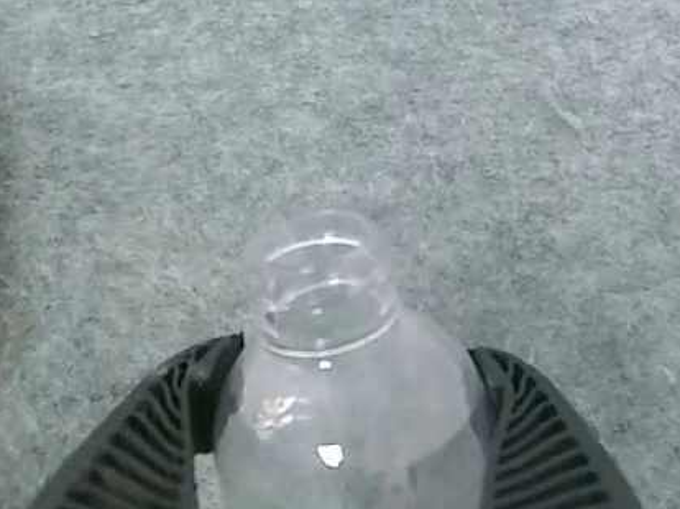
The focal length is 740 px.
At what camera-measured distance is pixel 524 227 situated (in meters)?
0.256

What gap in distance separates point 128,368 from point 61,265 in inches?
1.83

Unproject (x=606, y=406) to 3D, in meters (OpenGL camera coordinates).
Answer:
(0.082, -0.047, -0.225)

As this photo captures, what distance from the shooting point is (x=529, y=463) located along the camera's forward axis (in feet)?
0.324

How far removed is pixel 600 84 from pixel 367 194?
0.344ft

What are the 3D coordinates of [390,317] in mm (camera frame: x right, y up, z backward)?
(8, -10, -122)

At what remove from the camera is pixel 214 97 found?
0.289 metres

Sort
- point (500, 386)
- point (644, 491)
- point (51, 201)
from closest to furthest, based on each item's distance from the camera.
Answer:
point (500, 386) < point (644, 491) < point (51, 201)

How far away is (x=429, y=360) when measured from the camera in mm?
120

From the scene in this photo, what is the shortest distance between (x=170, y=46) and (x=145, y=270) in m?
0.102

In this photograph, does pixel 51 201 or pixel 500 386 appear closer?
pixel 500 386

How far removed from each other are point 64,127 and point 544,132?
0.181 m

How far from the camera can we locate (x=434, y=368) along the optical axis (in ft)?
0.393

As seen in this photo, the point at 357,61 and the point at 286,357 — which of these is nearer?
the point at 286,357

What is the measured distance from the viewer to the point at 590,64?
290mm

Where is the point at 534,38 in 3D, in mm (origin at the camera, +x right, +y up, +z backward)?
(80, 88, -297)

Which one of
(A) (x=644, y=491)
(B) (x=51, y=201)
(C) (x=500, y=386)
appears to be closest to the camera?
(C) (x=500, y=386)

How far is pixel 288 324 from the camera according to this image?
12.0 centimetres

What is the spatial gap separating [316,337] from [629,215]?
176 mm

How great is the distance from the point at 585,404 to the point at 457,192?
0.085 meters

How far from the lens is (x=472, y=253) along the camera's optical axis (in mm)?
252

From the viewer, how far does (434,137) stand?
276 mm
